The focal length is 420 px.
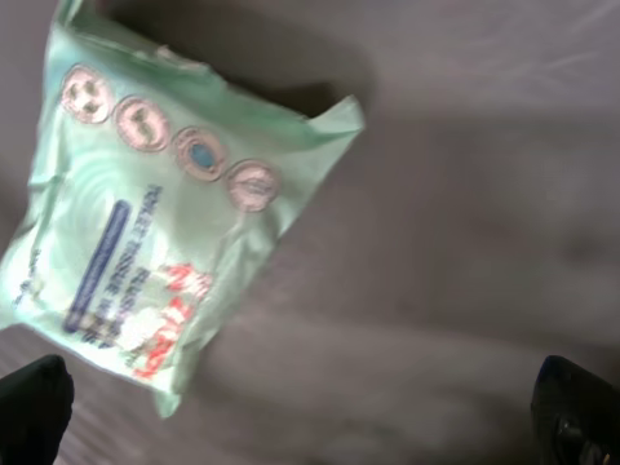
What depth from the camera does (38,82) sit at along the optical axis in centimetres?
12.1

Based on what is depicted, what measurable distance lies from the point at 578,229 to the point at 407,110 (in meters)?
0.057

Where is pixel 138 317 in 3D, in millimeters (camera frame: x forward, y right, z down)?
(122, -51, 25)

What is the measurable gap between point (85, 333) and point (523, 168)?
13.4cm

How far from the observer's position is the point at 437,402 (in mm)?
150

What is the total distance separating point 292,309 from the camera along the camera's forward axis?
0.143m

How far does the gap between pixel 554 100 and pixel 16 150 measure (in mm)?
159

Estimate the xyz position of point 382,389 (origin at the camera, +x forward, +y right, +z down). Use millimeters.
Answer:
(152, 26, 56)

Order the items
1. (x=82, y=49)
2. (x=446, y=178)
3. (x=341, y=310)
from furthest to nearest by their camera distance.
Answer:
(x=341, y=310), (x=446, y=178), (x=82, y=49)

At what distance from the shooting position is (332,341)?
0.146 metres

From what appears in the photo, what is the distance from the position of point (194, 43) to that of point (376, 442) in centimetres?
15.3

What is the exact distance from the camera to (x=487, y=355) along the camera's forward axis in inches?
5.48

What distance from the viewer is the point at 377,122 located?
0.368ft

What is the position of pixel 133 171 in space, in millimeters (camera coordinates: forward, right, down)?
(104, -45, -16)

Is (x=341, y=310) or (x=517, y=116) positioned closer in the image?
(x=517, y=116)

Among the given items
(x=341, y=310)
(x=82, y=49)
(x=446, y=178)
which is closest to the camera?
(x=82, y=49)

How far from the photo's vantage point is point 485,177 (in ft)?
0.379

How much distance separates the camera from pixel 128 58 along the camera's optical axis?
101mm

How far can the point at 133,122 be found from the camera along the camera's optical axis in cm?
10.0

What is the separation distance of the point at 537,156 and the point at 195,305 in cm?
10.1

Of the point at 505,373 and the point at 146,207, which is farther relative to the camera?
the point at 505,373

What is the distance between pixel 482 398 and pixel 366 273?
0.203 feet
